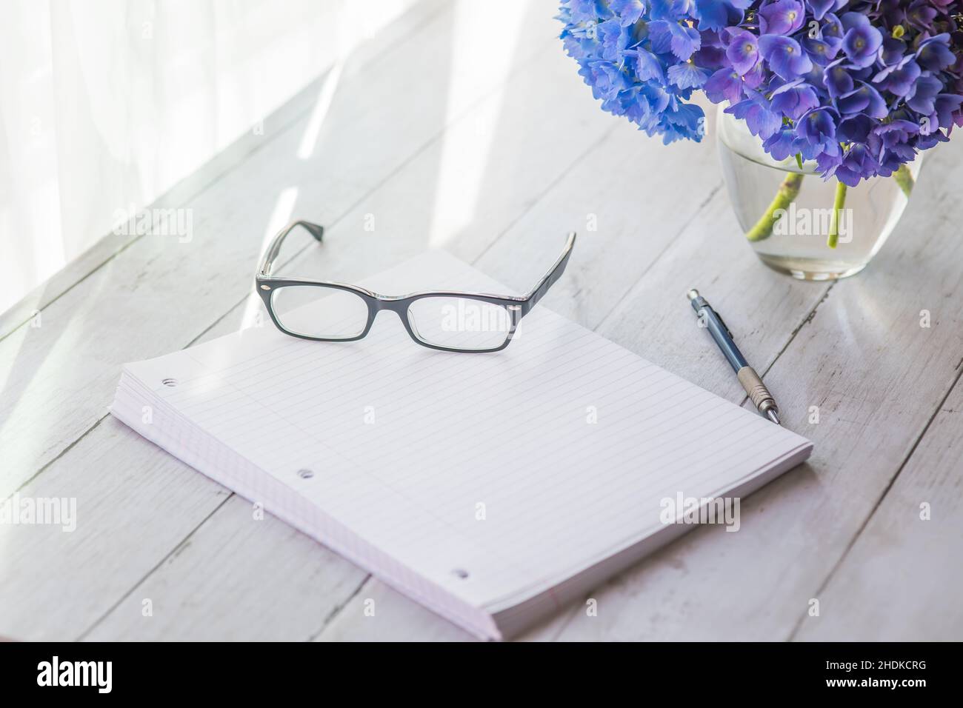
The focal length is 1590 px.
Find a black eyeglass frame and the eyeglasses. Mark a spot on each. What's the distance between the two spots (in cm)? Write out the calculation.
Black eyeglass frame: at (401, 301), depth ≈ 79.7 cm
Eyeglasses: at (414, 307), depth ≈ 83.3 cm
Difference in the image plane ≈ 0.5 cm
Depth difference = 83.3 - 79.7 = 3.6 cm
Total distance = √(difference in the image plane² + depth difference²) = √(0.5² + 3.6²) = 3.6 cm
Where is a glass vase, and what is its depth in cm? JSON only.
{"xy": [808, 208], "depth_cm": 85.1}
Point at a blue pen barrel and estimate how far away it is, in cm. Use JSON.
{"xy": [718, 332], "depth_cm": 83.6}
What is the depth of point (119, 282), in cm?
89.4
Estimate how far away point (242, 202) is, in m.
0.975
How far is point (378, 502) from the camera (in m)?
0.708
